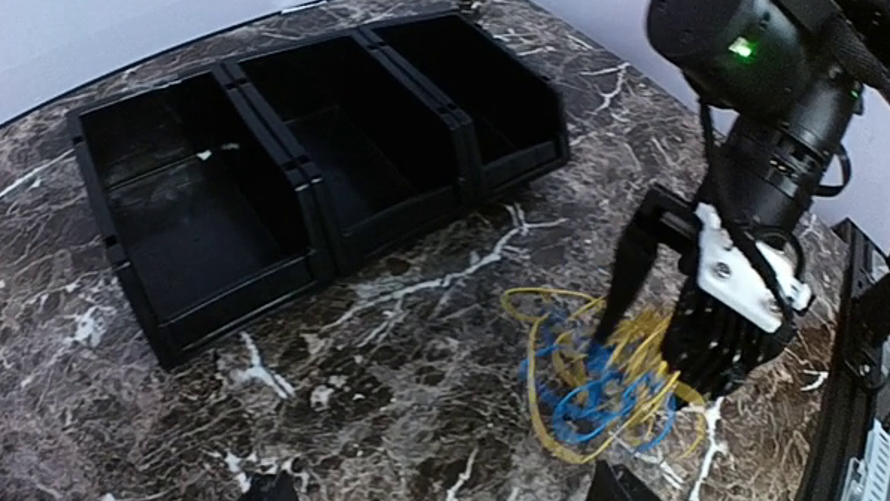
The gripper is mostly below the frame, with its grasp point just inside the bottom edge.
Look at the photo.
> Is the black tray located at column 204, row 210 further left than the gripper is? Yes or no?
Yes.
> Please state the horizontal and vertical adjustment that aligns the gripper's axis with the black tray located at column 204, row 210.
Left by 0.170 meters, down by 0.044 meters.
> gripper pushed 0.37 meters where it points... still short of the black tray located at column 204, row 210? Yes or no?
No.
